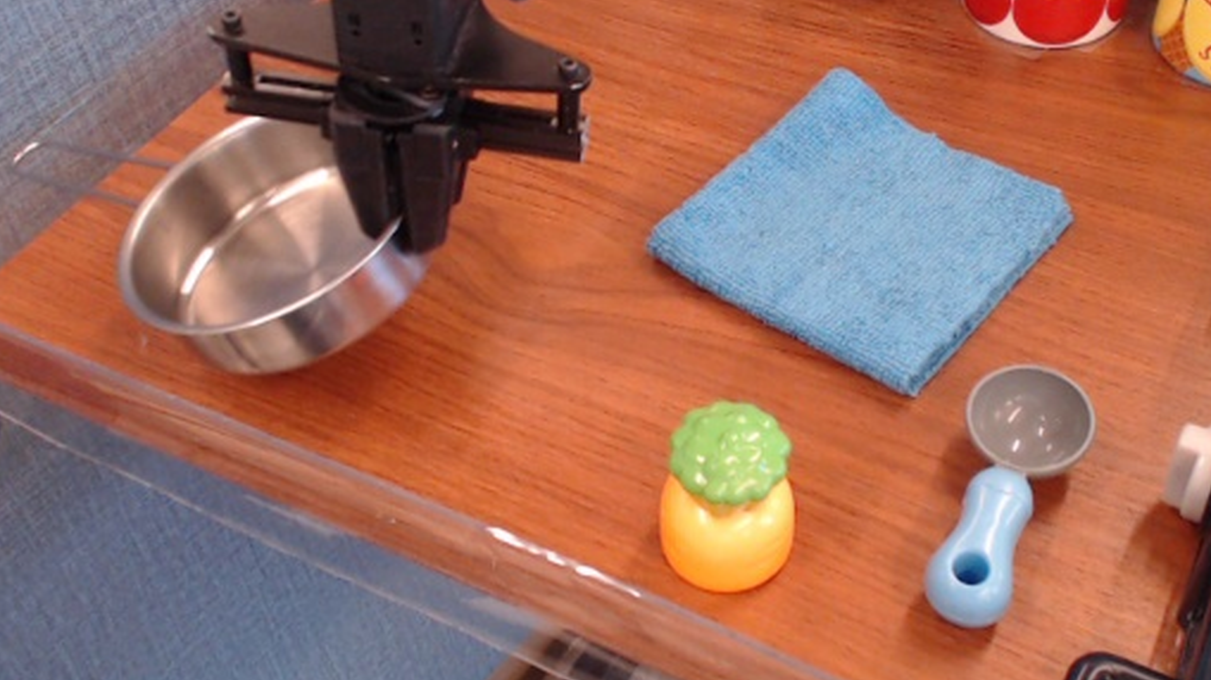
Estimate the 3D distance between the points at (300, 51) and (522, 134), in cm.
6.3
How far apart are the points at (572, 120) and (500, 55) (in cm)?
2.6
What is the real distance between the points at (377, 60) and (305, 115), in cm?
3.8
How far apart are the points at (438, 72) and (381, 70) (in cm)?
1.5
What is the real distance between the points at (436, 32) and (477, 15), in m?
0.033
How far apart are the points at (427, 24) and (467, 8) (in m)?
0.033
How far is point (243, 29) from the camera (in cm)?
39.1
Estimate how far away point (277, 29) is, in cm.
39.3
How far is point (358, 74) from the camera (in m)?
0.386
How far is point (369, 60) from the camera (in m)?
0.383
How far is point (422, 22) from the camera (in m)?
0.373
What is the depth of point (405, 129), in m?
0.407
